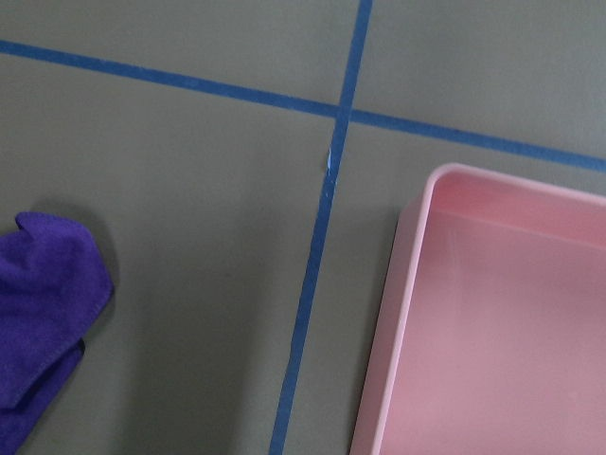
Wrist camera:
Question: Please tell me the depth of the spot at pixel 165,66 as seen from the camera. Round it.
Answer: About 14 inches.

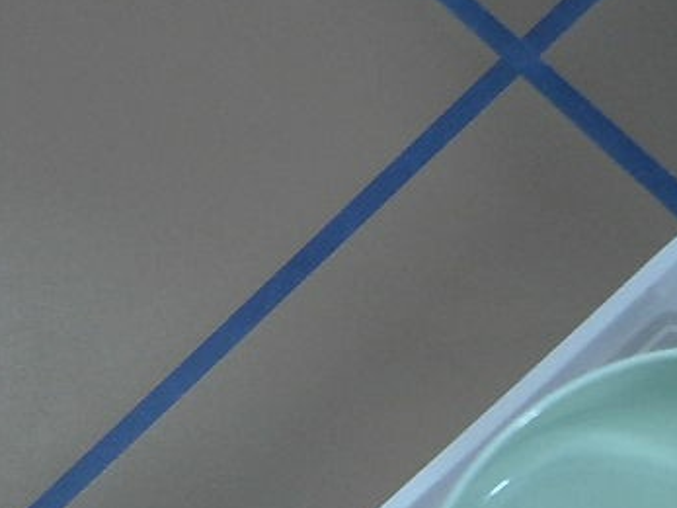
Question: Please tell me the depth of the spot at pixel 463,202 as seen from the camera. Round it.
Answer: About 14 inches.

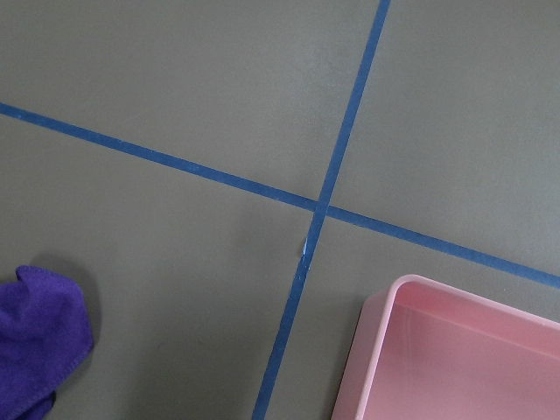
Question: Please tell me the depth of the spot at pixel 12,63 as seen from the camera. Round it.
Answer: About 15 inches.

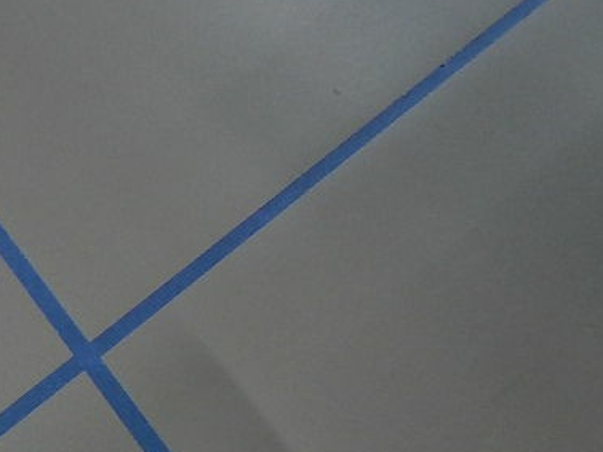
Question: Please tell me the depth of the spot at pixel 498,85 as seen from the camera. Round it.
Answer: About 18 inches.

